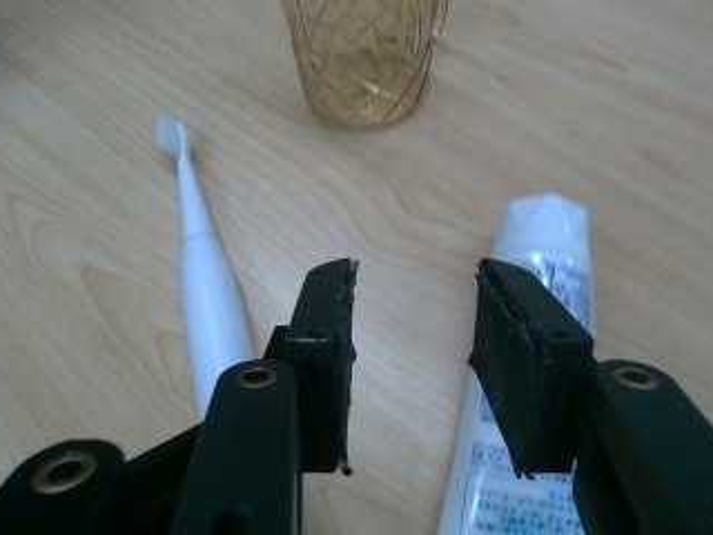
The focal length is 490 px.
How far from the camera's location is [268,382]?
0.07 meters

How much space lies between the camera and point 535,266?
0.579 feet

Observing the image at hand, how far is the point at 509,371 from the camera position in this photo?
0.08m

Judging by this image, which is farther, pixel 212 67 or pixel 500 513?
pixel 212 67

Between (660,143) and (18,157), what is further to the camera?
(18,157)

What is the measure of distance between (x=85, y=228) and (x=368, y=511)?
19.2cm

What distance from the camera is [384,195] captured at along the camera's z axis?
24.4cm

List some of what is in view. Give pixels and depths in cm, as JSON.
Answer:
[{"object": "toothpaste tube", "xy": [502, 495], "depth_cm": 15.4}, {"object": "white toothbrush", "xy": [206, 302], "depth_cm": 20.5}, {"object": "amber cup", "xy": [366, 56], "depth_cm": 22.8}]

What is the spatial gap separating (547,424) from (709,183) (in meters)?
0.23

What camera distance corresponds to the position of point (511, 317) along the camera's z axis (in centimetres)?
8.2

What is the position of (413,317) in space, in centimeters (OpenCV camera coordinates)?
(2.5, 2.2, 21.1)

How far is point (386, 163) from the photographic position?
25.3cm

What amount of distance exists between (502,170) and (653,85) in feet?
0.36

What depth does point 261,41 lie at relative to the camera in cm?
31.0

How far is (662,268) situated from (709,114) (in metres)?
0.11

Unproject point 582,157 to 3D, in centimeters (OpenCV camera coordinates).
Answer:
(11.8, -5.7, 24.6)

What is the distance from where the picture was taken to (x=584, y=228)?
7.41 inches

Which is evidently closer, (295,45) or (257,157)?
(295,45)
